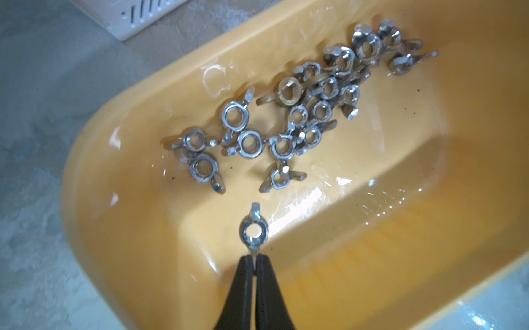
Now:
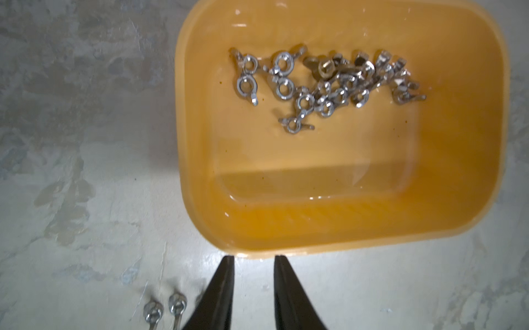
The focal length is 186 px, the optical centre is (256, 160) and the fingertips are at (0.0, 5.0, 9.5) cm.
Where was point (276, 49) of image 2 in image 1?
[218, 103]
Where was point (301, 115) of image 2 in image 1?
[283, 163]
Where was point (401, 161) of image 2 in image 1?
[428, 140]
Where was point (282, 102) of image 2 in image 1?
[255, 158]
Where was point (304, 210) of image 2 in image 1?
[333, 262]
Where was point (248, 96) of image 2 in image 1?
[210, 180]
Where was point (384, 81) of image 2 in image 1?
[373, 64]
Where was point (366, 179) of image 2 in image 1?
[393, 184]
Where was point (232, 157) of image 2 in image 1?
[227, 248]
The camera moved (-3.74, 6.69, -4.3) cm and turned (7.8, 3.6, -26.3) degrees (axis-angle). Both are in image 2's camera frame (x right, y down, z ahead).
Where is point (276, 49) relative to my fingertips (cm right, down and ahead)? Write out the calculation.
Match in image 1: (218, 103)
Lens distortion: small
Corrected for the turn = (218, 103) rotated by (-7.8, -3.6, 26.3) degrees = (231, 115)
Parallax in y = 115 - 49 = 66 px
Pixels from centre = 115 - 160 = -45 px
Depth = (focal length × move down - pixels from centre × move ahead) / parallax = (186 × 6.69 - (-45) × (-4.3)) / 66 = (1244.34 - 193.5) / 66 = 1050.84 / 66 = 15.9 cm
Right of the camera ≈ 1.8 cm
Down from the camera ≈ -8.9 cm
Offset = (right, down, depth) - fingertips = (1.8, -8.9, 15.9) - (0.0, 5.0, 9.5) = (1.8, -13.9, 6.4) cm
Is that point where the fingertips would close? no
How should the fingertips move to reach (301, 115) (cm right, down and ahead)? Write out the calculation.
Match in image 1: (283, 163)
Lens distortion: small
Corrected for the turn = (283, 163) rotated by (-7.8, -3.6, 26.3) degrees = (262, 197)
Parallax in y = 197 - 115 = 82 px
Pixels from centre = 197 - 160 = 37 px
Depth = (focal length × move down - pixels from centre × move ahead) / parallax = (186 × 6.69 - 37 × (-4.3)) / 82 = (1244.34 - (-159.1)) / 82 = 1403.44 / 82 = 17.1 cm
Right of the camera ≈ 4.1 cm
Down from the camera ≈ -3.9 cm
Offset = (right, down, depth) - fingertips = (4.1, -3.9, 17.1) - (0.0, 5.0, 9.5) = (4.1, -8.9, 7.6) cm
Is that point where the fingertips would close? no
